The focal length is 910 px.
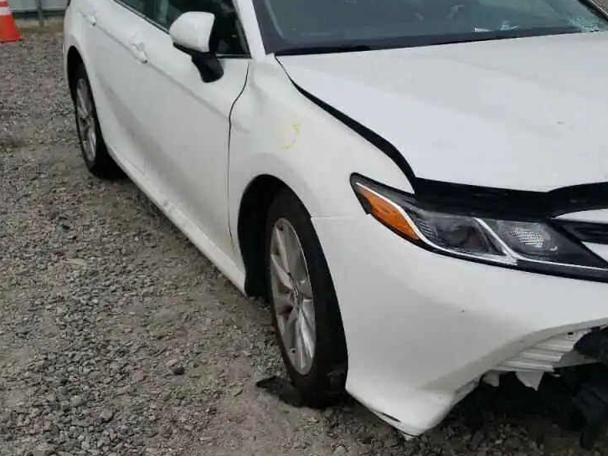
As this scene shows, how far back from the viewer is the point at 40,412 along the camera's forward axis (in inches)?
128

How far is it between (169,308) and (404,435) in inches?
59.4

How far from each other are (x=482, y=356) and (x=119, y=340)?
6.19 feet

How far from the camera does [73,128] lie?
715 cm

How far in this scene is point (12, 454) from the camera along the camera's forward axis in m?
3.00

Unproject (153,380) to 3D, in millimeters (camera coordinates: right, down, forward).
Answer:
(-553, 565, 3422)

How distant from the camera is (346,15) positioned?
3463 millimetres

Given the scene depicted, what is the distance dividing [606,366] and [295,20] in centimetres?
181

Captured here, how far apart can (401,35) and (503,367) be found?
1.55 metres

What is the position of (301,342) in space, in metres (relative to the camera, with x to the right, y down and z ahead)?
(-0.01, 0.38, 3.03)

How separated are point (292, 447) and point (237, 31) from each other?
1.53 metres

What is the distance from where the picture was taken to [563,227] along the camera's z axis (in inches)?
89.6

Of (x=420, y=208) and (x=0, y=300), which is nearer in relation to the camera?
(x=420, y=208)

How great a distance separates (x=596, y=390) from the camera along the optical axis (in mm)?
2327

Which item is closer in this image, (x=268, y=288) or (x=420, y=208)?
(x=420, y=208)

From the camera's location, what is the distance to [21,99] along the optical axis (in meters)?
8.31

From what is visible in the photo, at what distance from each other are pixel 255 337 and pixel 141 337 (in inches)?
18.3

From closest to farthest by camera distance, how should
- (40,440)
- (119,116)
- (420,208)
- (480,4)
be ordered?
(420,208)
(40,440)
(480,4)
(119,116)

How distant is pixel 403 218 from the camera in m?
2.39

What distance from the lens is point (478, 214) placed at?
2.32 meters

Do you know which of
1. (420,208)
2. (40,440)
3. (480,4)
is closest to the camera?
(420,208)

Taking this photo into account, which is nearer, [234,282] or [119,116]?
[234,282]

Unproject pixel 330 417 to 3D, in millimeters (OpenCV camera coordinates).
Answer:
(91, 648, 3087)
